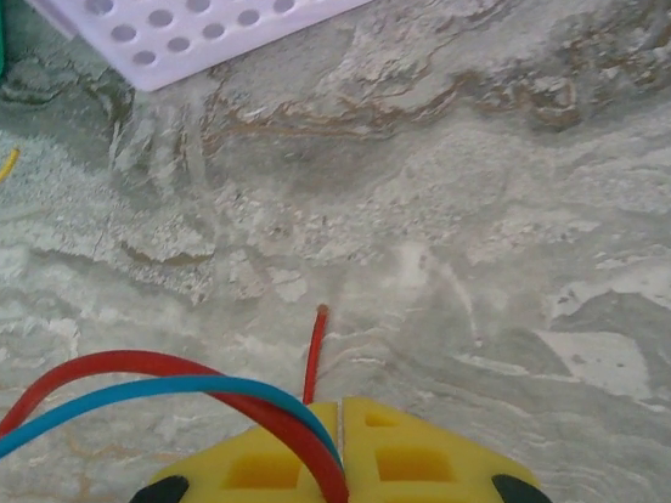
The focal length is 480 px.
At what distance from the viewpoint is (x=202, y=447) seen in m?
0.167

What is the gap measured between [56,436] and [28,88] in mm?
159

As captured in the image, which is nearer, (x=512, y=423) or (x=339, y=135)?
(x=512, y=423)

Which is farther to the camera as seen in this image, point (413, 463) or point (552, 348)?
point (552, 348)

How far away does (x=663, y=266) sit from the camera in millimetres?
162

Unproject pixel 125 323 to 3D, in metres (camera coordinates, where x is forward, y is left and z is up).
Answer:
(0.183, 0.081, -0.028)

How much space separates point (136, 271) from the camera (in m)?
0.188

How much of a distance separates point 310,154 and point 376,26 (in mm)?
66

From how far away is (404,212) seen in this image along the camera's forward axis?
7.08 inches

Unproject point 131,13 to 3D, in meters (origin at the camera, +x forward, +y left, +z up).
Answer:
(0.164, 0.071, 0.083)

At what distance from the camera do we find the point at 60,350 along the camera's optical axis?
184 mm

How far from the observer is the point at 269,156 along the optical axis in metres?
0.194

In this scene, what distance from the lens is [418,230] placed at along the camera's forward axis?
0.581ft

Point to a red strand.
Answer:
(125, 363)

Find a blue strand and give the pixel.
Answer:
[112, 400]

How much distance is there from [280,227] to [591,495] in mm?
137

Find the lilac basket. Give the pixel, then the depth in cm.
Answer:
[258,7], 18.1 cm

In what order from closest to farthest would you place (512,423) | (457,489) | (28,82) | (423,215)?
(457,489) → (512,423) → (423,215) → (28,82)

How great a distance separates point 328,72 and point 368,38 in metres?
0.023

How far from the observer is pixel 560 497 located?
0.149 m
